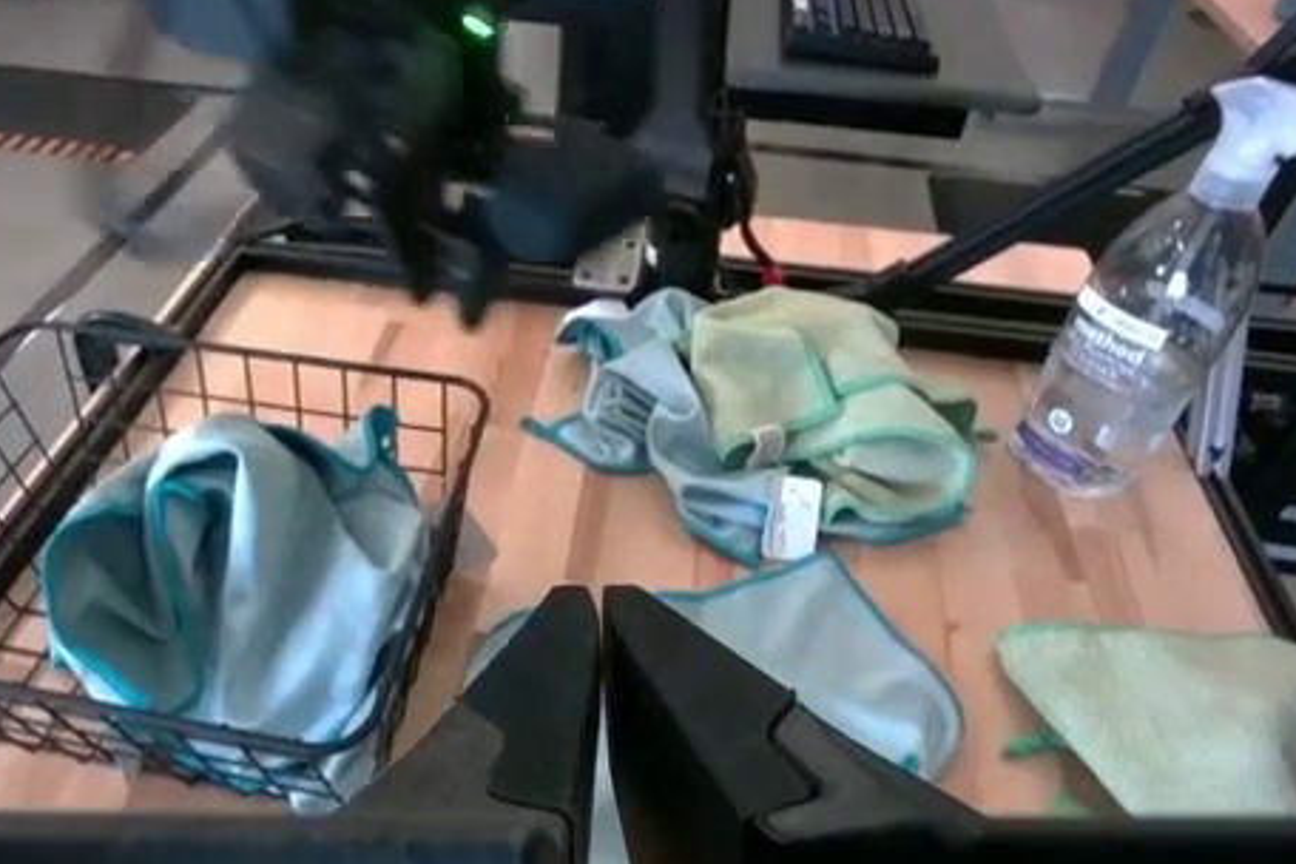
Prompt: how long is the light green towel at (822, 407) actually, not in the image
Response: 199mm.

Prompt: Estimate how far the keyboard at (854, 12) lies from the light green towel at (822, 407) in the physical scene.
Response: 626mm.

